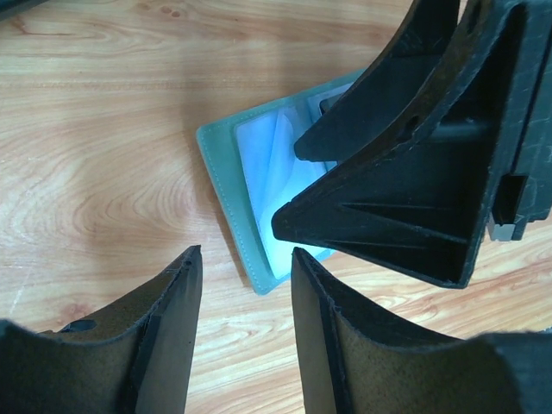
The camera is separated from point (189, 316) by 4.3 in.
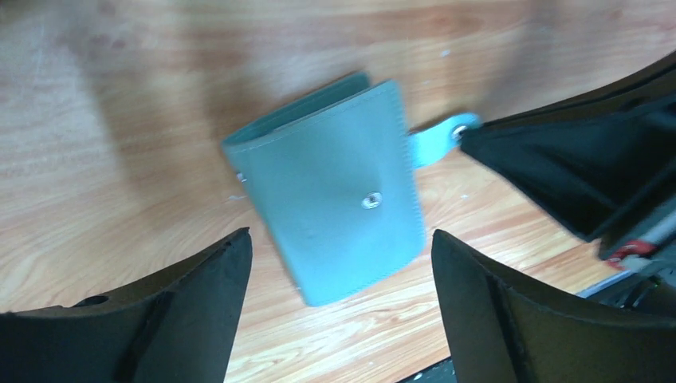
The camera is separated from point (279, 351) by 8.4 in.
